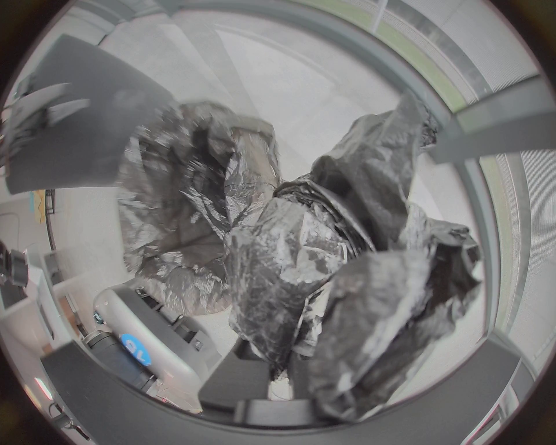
[request] Kindly provide the distance between point column 389, row 107 and point column 252, row 96.
Options: 7.4 inches | 14.7 inches
[reply] 14.7 inches
[request] Kindly provide the distance between point column 241, row 104 and point column 301, row 149.
Options: 8.0 inches | 13.4 inches
[reply] 8.0 inches
[request] Kindly provide the distance between point column 275, row 118 and point column 206, row 94.
Options: 9.3 inches | 42.2 inches | 19.8 inches
[reply] 9.3 inches
[request] What is the distance between the camera and point column 206, row 92?
Options: 27.8 inches | 13.0 inches
[reply] 13.0 inches
